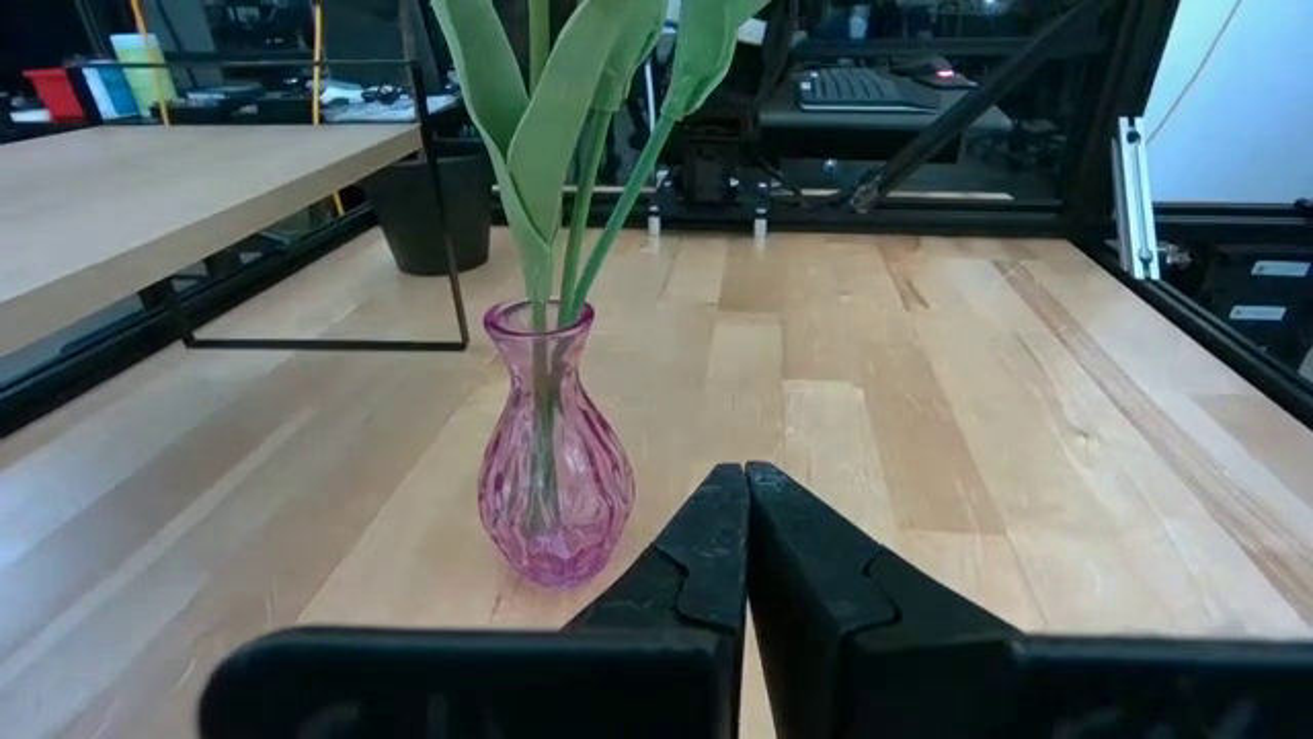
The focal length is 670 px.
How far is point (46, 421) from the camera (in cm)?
38.4
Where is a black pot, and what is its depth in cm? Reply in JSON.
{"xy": [399, 185], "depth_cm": 53.5}
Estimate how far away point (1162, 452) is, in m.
0.34
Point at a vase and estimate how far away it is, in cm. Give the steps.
Location: (554, 475)
Edges: (489, 444), (620, 444)
Size in the image = 620 - 489 = 131 px
Actual size: about 4.7 cm
Distance = focal length * actual size / size in the image = 670 * 4.7 / 131 = 24.0 cm
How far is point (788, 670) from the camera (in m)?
0.08
